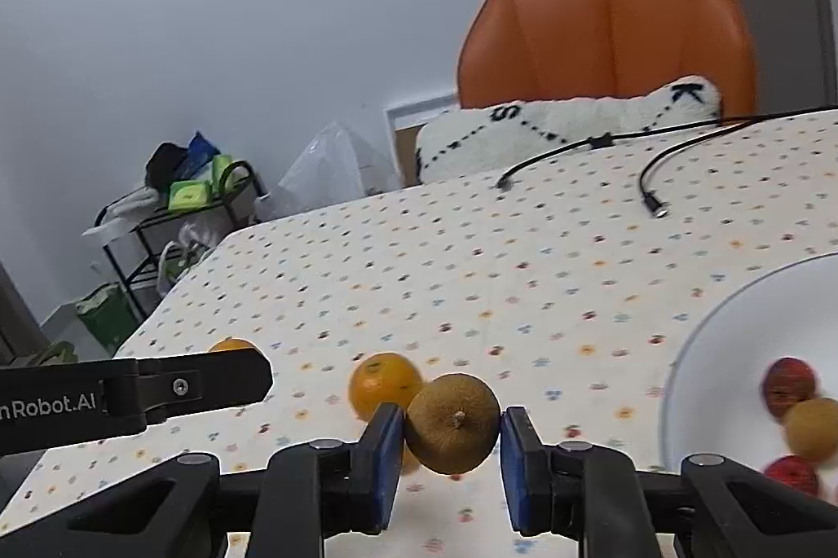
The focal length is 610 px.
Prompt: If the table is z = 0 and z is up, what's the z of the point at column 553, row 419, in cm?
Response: Around 0.0cm

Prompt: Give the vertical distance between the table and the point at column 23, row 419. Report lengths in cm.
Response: Around 15.1cm

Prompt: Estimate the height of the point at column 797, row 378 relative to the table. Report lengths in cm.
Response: Around 2.6cm

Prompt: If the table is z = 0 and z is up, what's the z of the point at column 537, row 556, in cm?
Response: Around 0.0cm

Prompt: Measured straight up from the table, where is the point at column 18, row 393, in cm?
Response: Around 15.6cm

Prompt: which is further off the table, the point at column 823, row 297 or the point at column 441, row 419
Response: The point at column 441, row 419

